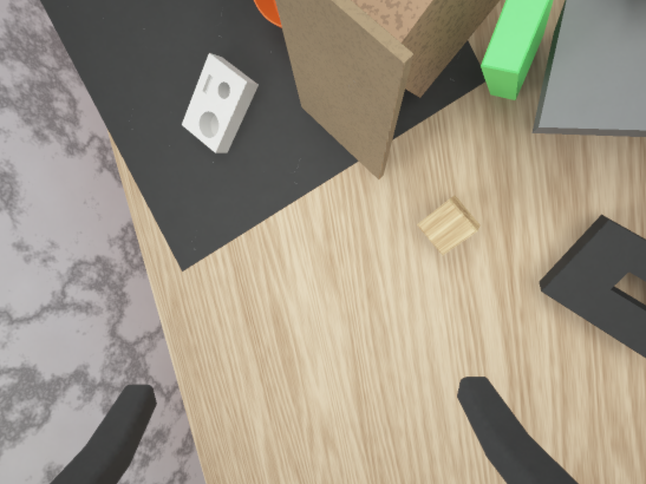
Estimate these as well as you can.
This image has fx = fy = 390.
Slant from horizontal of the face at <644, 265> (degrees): 0
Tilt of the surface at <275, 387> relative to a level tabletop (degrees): 0
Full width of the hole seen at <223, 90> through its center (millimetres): 15
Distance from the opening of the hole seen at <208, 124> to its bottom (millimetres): 17
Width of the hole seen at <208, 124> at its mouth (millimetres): 25
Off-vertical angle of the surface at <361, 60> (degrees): 30
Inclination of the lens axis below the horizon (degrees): 63
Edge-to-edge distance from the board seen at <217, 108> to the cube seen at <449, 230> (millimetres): 197
